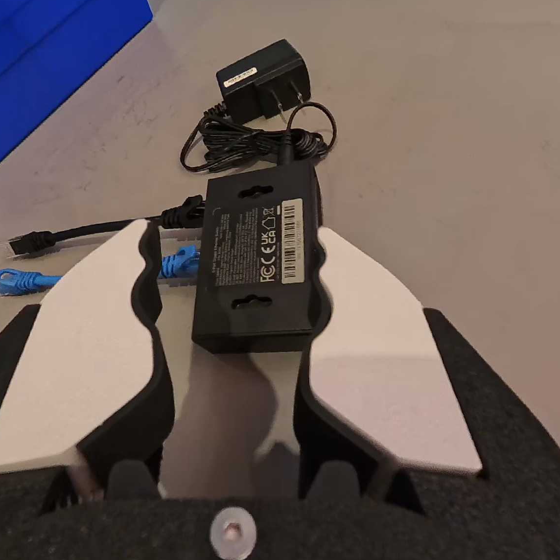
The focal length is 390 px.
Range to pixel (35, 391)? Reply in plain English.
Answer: Pixel (35, 391) appears at a camera distance of 2.6 in.
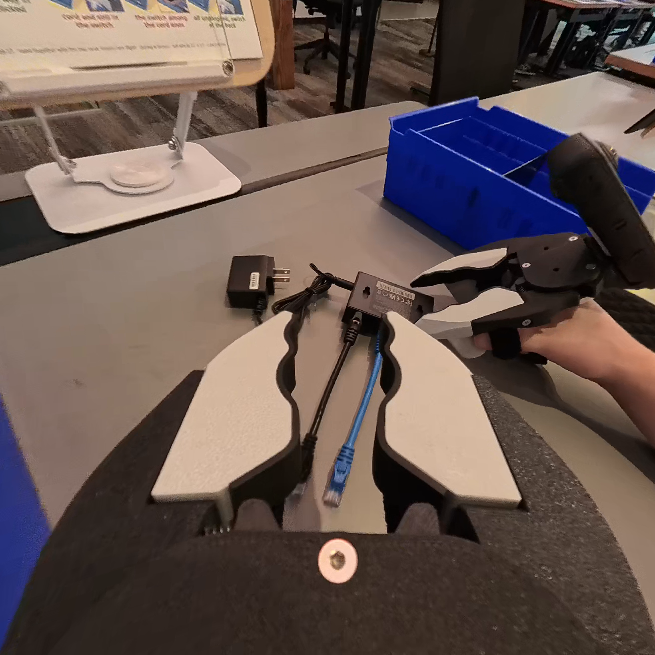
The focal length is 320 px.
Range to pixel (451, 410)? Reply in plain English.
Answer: Pixel (451, 410) appears at a camera distance of 3.2 in.
